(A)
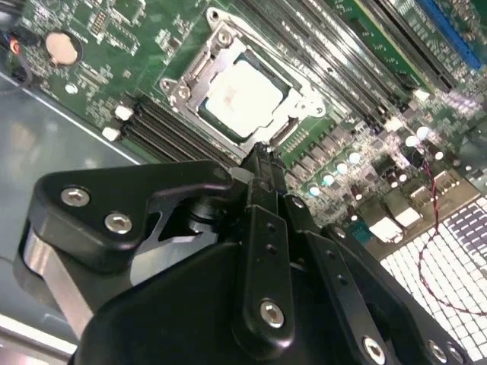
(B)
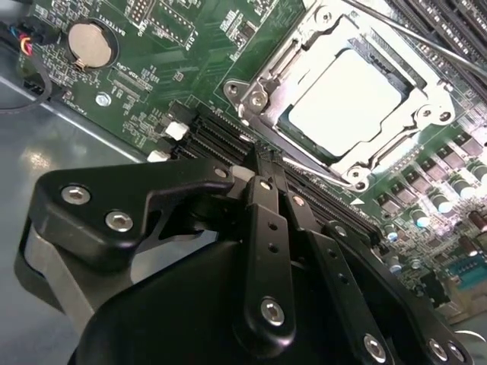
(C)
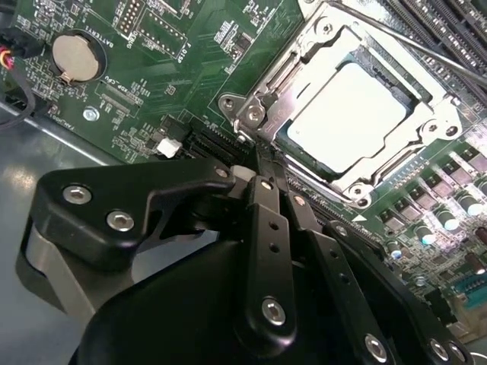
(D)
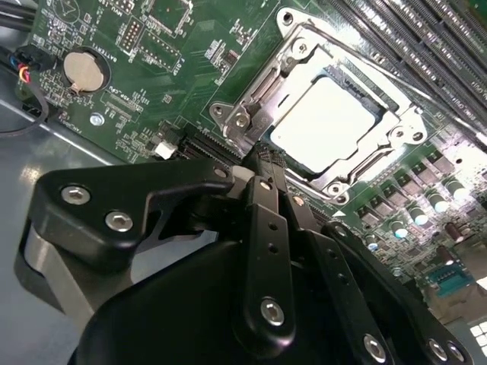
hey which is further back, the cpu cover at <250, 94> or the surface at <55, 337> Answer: the surface at <55, 337>
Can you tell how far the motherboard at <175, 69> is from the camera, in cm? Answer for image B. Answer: 14.9 cm
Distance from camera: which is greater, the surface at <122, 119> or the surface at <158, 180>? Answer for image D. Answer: the surface at <122, 119>
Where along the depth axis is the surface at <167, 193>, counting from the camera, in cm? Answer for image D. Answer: 8.9 cm
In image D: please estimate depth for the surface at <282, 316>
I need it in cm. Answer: 6.3 cm
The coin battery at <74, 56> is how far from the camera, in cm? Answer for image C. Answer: 13.0 cm
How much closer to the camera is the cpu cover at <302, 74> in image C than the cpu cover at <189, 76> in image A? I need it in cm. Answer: 7.2 cm
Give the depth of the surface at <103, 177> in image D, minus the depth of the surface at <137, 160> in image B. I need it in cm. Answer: -9.2 cm
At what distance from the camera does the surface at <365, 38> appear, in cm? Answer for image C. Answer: 12.3 cm
